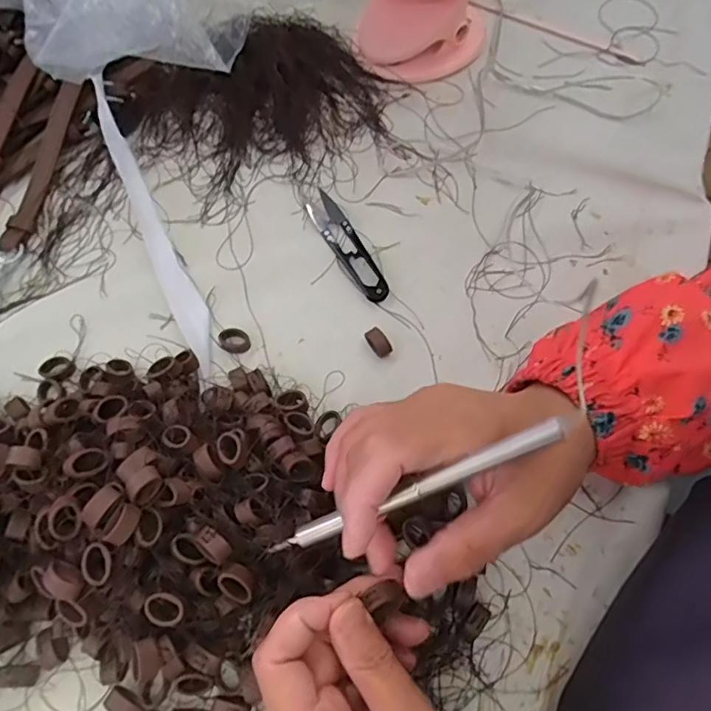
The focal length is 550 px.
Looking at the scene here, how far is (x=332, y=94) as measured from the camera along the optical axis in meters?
0.447

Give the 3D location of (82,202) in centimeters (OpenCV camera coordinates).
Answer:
(-21.1, -11.8, 42.4)

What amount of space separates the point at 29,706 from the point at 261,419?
19.9 cm

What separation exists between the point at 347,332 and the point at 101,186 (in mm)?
229

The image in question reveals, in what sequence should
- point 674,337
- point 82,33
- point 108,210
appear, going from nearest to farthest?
point 674,337
point 82,33
point 108,210

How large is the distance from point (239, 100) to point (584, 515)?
1.300 ft

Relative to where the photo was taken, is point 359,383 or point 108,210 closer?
point 359,383

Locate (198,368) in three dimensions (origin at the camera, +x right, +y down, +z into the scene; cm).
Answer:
(-10.5, 0.9, 36.7)

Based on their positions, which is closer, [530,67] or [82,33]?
[82,33]

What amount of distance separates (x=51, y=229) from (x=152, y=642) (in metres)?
0.306

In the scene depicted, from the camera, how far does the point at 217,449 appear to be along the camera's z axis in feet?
1.020

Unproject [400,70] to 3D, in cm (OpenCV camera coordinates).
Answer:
(3.7, -23.5, 45.3)

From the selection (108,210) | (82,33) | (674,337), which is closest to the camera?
(674,337)

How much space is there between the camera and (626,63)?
1.508 ft

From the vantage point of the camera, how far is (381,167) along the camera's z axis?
17.04 inches

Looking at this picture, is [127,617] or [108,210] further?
[108,210]

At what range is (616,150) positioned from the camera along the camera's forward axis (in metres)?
0.431

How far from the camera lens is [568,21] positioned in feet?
1.566

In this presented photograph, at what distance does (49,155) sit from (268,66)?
0.182m

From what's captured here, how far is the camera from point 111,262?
1.334 ft

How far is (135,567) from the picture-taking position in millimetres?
289

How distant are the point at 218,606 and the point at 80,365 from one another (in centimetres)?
19.3

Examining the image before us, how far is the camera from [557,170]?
425 millimetres
